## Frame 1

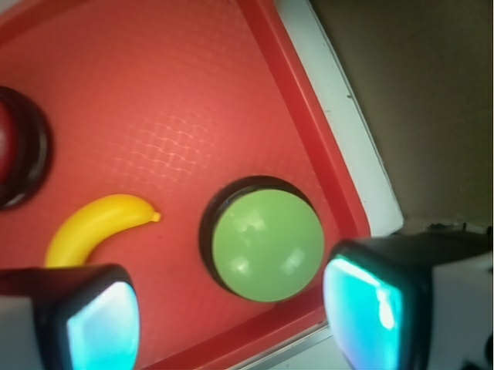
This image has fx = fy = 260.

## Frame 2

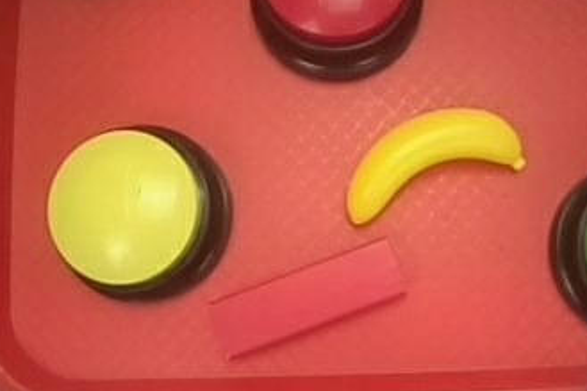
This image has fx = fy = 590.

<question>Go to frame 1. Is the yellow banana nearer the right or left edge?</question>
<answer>left</answer>
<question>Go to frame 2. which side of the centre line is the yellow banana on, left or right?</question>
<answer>right</answer>
